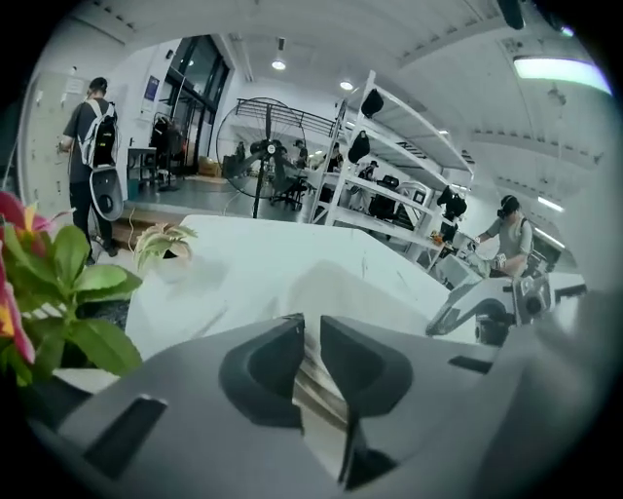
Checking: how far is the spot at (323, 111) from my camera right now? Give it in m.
5.065 m
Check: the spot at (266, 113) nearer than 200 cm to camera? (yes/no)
Yes
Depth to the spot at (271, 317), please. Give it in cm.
16.8 cm
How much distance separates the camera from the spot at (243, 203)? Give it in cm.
227.7 cm
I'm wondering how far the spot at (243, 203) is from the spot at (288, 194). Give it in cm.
86.4 cm
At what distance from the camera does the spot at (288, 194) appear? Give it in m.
2.715 m
